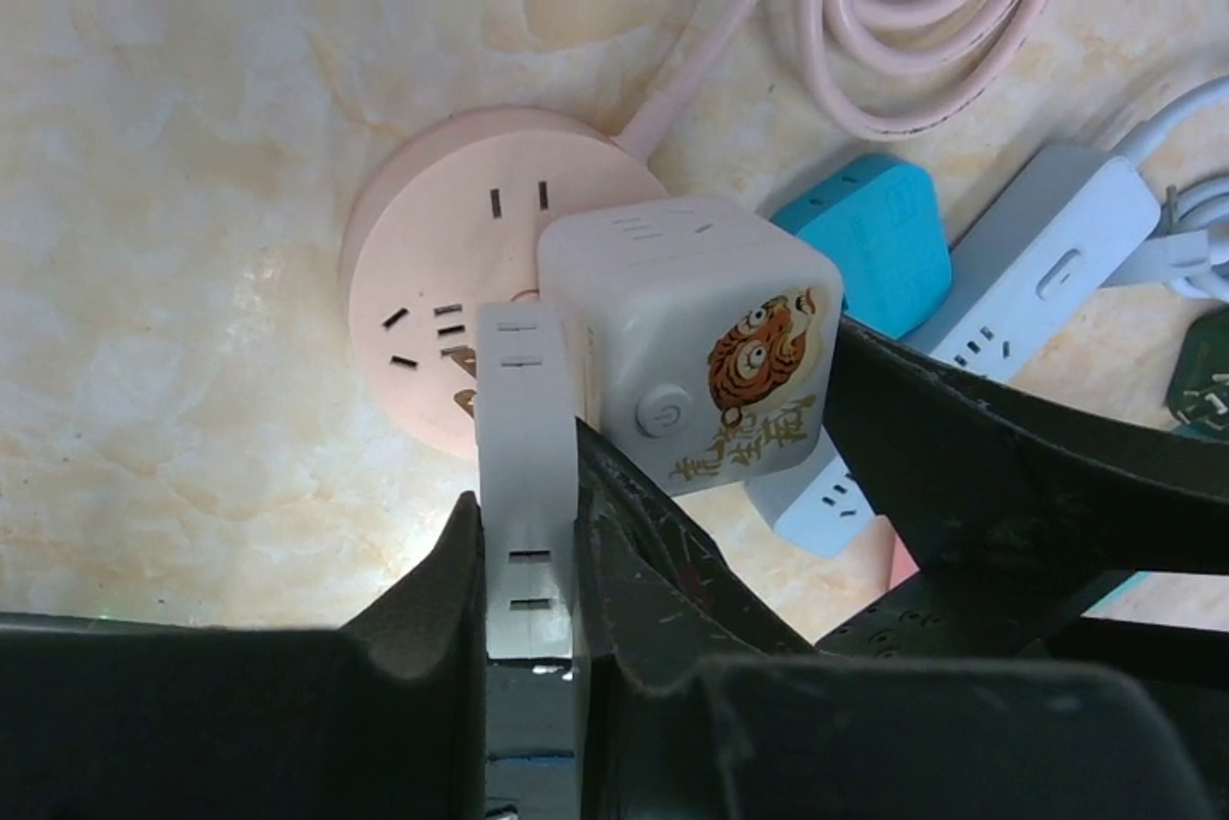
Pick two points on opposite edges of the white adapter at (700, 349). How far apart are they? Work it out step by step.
Actual size ≈ 7.1 cm
Edge pixels: (676, 199), (723, 482)
Size in the image = sqrt((723 - 676)^2 + (482 - 199)^2) = 287 px
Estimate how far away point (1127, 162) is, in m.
0.24
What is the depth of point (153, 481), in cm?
23.6
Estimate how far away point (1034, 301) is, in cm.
26.1
